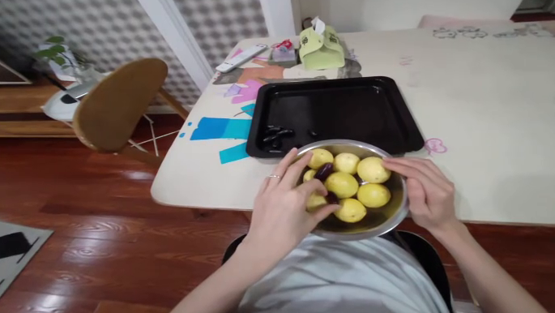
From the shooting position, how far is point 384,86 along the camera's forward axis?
1.815ft

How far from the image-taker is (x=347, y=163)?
0.41m

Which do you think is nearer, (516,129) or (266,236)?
(266,236)

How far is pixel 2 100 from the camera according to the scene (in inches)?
60.49

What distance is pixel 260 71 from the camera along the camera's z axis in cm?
71.4

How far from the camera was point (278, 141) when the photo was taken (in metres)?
0.52

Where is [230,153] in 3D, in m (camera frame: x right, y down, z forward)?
(-0.094, -0.010, 0.526)

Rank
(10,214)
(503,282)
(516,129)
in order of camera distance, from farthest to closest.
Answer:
1. (10,214)
2. (516,129)
3. (503,282)

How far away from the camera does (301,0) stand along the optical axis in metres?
1.08

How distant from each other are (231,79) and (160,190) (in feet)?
1.45

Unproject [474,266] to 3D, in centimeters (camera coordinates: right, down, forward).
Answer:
(25.1, 18.2, 34.2)

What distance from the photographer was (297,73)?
68.4cm

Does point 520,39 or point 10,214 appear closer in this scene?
point 520,39

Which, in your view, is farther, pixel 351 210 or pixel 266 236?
pixel 351 210

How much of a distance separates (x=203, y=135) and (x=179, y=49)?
944mm

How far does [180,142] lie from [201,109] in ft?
0.45

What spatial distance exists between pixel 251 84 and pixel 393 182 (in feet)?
1.64

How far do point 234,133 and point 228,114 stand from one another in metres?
0.09

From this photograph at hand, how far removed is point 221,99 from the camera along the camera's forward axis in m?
0.66

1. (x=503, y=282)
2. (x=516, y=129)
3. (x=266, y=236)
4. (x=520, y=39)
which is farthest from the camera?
(x=520, y=39)

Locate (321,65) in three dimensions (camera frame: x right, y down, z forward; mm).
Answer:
(123, -340, 669)

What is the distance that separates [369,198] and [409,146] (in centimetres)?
17.1

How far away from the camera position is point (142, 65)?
0.78 m
